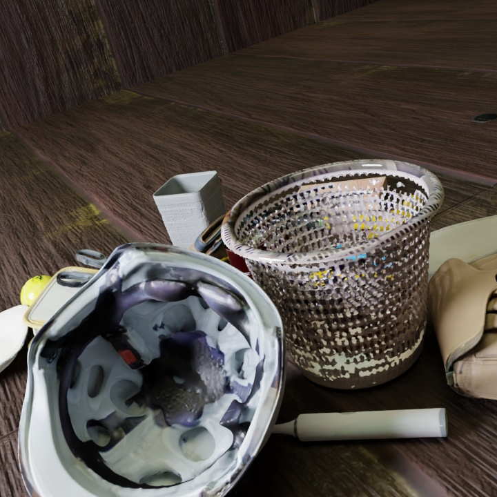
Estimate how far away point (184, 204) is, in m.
1.023
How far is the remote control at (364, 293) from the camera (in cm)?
81.3
